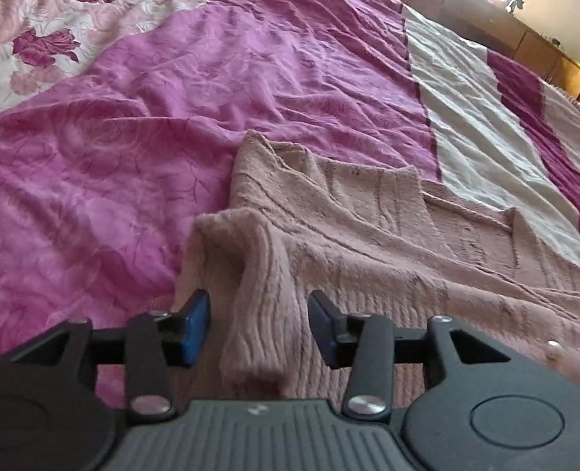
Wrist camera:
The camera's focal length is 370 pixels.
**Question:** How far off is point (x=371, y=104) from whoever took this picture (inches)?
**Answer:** 18.6 in.

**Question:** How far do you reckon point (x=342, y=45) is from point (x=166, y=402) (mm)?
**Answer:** 699 mm.

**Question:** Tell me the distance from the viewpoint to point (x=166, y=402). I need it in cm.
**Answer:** 6.1 cm.

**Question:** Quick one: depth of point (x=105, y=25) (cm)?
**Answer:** 41.9 cm.

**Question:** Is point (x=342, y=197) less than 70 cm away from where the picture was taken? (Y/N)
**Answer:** Y.

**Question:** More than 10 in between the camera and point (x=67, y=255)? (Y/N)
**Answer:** N.

